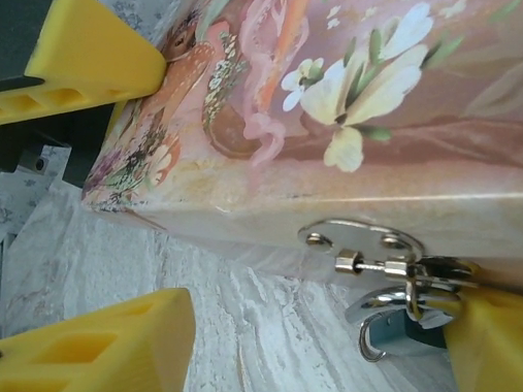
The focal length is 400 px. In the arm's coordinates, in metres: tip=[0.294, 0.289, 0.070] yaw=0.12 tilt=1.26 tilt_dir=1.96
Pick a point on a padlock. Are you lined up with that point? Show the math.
Padlock: pixel (399, 335)
Where the gripper would land if lowered straight down: (384, 333)
Gap right in the image ≈ 0.006 m
Gap up in the image ≈ -0.002 m
Image right, in the arm's axes = (cos(yaw), sin(yaw)) = (cos(0.12), sin(0.12)) = (0.993, 0.120)
Image up, in the arm's axes = (-sin(yaw), cos(yaw)) = (-0.120, 0.993)
Move = gap right × image right + gap up × image up = 0.006 × (0.993, 0.120) + (-0.002) × (-0.120, 0.993) = (0.006, -0.001) m
New position = tip + move = (0.294, 0.289) + (0.006, -0.001) = (0.300, 0.288) m
Length of the move = √(0.006² + (-0.001)²) = 0.006 m
Lined up (within 0.02 m)? 0.006 < 0.02, so yes
